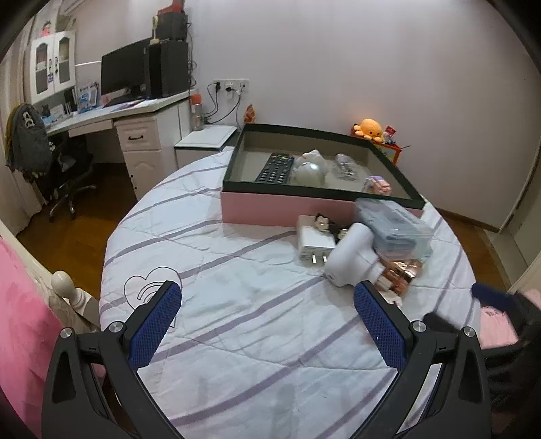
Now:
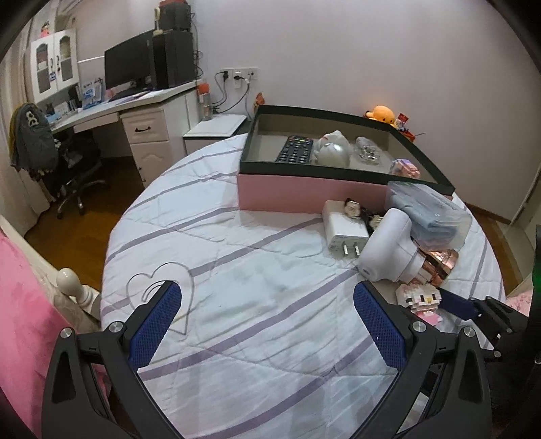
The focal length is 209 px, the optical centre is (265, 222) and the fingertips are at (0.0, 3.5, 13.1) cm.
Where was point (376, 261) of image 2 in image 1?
[338, 269]
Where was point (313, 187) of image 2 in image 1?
[288, 204]
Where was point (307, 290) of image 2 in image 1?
[278, 293]
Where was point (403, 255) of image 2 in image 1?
[363, 264]
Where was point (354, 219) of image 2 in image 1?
[323, 232]
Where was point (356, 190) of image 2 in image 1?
[326, 206]
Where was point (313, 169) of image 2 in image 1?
[288, 188]
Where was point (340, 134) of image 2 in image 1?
[317, 154]
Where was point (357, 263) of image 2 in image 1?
[324, 271]
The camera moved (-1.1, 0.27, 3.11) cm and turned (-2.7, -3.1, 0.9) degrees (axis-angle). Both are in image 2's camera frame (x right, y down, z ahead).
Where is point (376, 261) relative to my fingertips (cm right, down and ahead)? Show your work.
In image 1: (338, 269)
Lens distortion: too large to triangulate
Depth ≈ 14.7 cm
Right of the camera ≈ 8.8 cm
Down from the camera ≈ 3.1 cm
From the fingertips = (right, down, depth) - fingertips = (8.8, 3.1, 14.7) - (0.0, 3.5, 13.1) = (8.8, -0.4, 1.6) cm
Between the fingers? no
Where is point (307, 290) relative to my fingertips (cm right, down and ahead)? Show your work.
In image 1: (278, 293)
Lens distortion: too large to triangulate
Depth ≈ 16.2 cm
Right of the camera ≈ 3.4 cm
Down from the camera ≈ 5.6 cm
From the fingertips = (right, down, depth) - fingertips = (3.4, 5.6, 16.2) - (0.0, 3.5, 13.1) = (3.4, 2.1, 3.1) cm
Between the fingers? no
